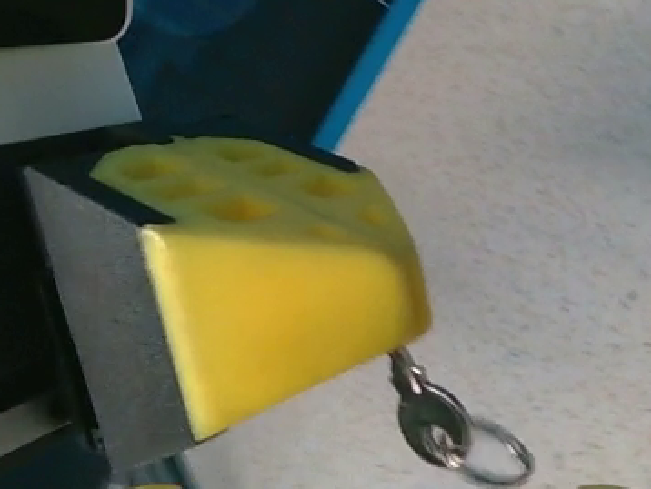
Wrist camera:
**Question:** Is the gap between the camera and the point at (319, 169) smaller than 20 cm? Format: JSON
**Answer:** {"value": true}

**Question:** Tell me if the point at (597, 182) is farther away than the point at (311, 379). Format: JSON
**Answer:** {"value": true}

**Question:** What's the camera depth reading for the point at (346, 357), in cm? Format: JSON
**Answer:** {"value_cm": 10.5}

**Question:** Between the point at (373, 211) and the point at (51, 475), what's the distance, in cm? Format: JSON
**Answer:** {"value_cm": 72.7}

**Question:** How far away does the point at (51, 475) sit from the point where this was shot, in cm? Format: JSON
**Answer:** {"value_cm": 74.0}

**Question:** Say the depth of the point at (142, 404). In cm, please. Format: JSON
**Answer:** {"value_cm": 11.8}

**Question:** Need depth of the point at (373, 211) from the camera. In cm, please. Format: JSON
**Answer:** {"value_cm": 11.9}

